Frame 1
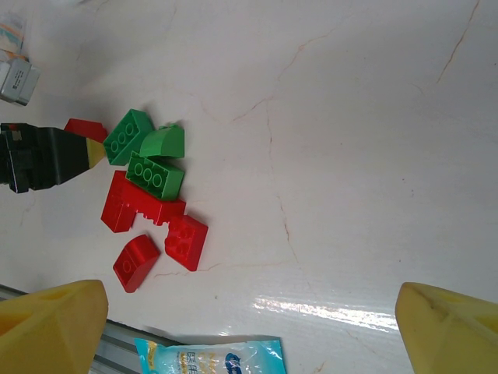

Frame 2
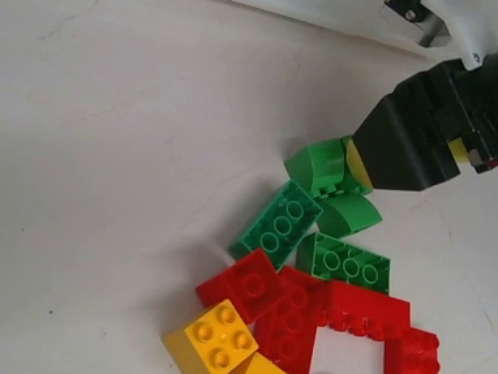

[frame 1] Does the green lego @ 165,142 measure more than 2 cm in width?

Yes

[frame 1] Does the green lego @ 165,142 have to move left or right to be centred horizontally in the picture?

Right

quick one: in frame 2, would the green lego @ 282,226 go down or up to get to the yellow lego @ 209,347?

Down

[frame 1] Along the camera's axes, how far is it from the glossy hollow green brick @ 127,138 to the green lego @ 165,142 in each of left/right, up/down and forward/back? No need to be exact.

Right 5 cm, down 1 cm, back 4 cm

